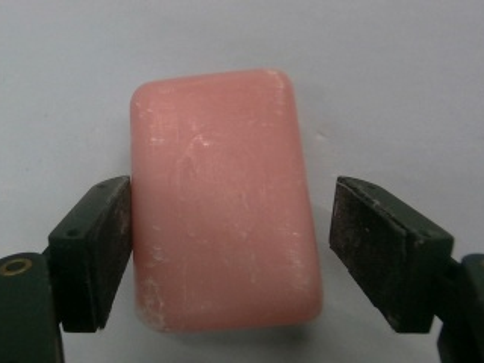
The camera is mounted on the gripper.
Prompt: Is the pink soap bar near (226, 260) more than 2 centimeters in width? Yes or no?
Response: yes

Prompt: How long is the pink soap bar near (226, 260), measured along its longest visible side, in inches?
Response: Estimated 2.5 inches.

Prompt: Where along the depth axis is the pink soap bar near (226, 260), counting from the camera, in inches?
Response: I'd estimate 3.1 inches.

